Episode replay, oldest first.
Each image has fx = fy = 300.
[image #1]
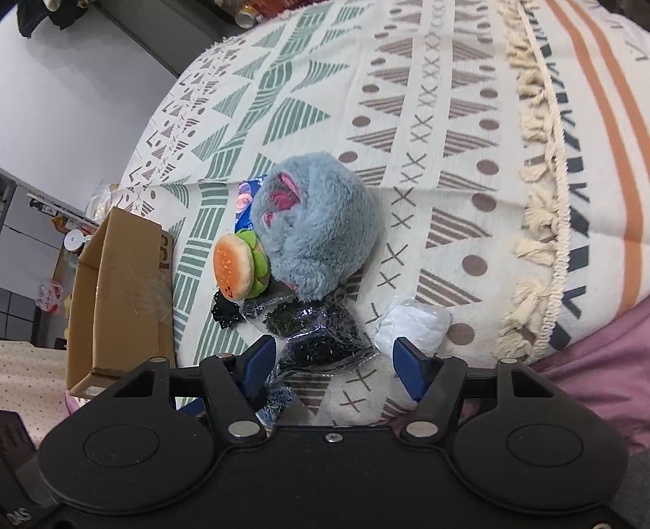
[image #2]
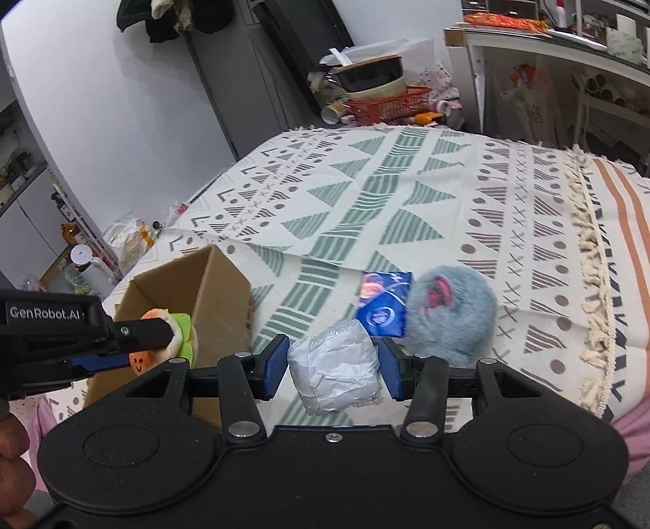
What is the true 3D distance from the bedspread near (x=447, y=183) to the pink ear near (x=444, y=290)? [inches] approximately 9.4 inches
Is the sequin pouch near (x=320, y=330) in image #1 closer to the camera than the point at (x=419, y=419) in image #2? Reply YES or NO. NO
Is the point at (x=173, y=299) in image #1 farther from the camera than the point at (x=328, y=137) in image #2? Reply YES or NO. NO
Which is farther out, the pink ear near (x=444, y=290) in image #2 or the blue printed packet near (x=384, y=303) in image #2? the blue printed packet
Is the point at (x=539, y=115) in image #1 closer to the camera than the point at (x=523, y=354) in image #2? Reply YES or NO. YES
